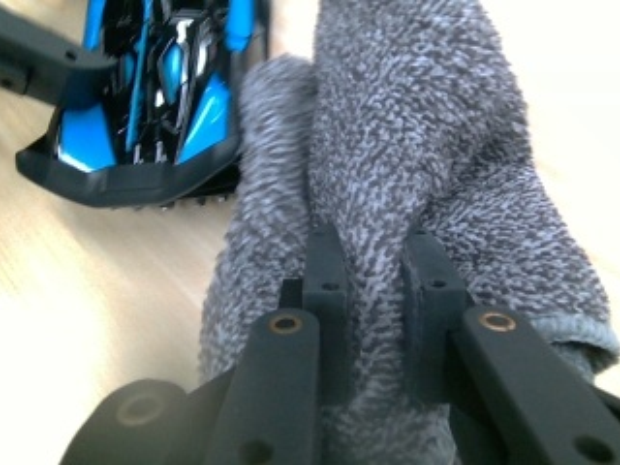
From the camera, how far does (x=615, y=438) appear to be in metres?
0.043

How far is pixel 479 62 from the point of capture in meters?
0.081

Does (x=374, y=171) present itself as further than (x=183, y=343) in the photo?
No

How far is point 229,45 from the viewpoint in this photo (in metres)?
0.137

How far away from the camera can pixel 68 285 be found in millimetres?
145

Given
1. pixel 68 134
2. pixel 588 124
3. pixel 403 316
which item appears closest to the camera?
pixel 403 316

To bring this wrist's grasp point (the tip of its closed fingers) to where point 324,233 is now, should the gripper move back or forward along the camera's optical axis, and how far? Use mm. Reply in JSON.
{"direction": "back", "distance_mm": 29}

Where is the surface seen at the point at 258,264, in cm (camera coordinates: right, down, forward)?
(-1.0, 0.7, 8.7)

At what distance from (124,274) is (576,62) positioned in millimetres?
183

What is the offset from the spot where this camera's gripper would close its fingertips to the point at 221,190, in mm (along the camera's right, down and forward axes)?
(-42, -20, 24)

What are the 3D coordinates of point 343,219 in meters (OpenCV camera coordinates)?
(0.007, -0.002, 0.080)

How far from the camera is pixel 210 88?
13.1cm

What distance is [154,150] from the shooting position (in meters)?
0.127

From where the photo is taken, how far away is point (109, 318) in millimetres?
140

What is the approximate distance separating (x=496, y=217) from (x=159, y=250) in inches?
4.31

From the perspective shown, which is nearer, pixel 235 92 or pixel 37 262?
pixel 235 92

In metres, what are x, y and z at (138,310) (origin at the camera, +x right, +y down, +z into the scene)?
(-0.056, 0.026, 0.140)

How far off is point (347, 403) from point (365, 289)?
0.020 meters

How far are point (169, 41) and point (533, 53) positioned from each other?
0.441 feet

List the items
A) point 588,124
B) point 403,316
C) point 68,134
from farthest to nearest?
point 588,124 → point 68,134 → point 403,316

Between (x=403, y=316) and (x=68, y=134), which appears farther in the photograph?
(x=68, y=134)

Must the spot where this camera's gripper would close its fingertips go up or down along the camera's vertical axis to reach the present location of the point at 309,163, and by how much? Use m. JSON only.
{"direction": "up", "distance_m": 0.021}

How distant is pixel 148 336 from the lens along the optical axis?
137 mm

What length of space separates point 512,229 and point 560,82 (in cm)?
10.7

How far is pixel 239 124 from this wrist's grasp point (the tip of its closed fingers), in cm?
5.1

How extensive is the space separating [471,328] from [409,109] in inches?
1.64

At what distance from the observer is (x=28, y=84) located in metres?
0.121
